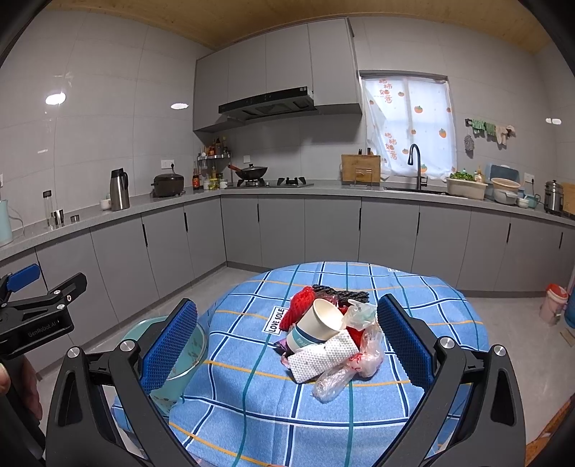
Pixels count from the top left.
Point (310, 145) is how far from the camera in cm? 205
depth of point (332, 415)
[cm] 22
Need depth of point (425, 96) from the camera. [cm] 151
Point (403, 239) closer than point (152, 126)? Return a boolean. true
